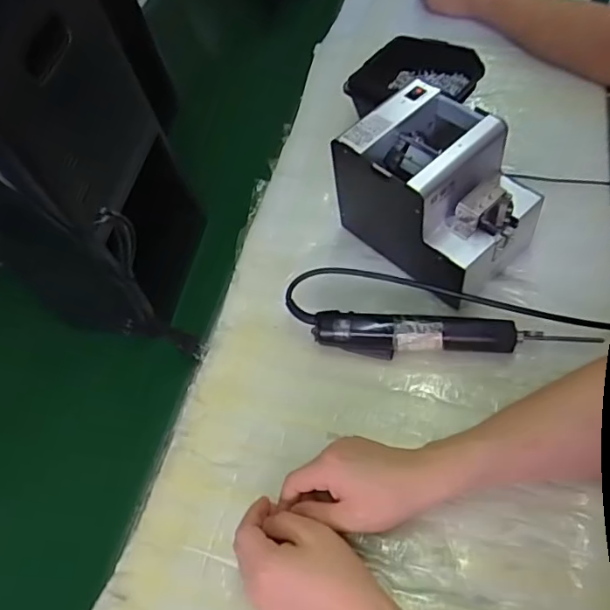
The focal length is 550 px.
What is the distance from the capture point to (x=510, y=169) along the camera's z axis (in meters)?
0.67

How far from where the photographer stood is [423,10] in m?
0.88

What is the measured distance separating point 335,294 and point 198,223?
25.9cm

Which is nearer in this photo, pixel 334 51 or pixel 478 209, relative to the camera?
pixel 478 209

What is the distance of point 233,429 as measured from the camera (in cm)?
56.1

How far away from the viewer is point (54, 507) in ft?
2.36

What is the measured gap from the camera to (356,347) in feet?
1.88

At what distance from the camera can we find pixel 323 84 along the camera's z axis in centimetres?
83.2

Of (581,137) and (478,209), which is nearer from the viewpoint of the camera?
(478,209)

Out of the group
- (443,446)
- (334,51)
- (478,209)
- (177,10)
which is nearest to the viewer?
(443,446)

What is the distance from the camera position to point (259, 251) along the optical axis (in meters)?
0.67

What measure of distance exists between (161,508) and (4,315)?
1.096 feet

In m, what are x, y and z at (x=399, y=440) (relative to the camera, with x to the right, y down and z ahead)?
(0.090, 0.128, 0.527)

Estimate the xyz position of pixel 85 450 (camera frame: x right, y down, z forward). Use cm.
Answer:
(-29.2, 19.3, 73.7)

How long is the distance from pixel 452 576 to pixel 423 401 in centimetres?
15.6

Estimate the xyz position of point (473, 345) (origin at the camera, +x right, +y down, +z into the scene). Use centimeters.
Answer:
(16.9, 4.1, 55.6)

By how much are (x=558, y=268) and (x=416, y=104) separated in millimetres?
233

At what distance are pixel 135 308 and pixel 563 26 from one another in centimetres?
70.3

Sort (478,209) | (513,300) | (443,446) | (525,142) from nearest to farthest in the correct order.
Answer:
(443,446), (478,209), (513,300), (525,142)

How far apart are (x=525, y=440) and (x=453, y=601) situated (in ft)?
0.48

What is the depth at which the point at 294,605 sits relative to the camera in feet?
1.38

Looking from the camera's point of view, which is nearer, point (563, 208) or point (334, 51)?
point (563, 208)

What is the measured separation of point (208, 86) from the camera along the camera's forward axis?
1.48 meters
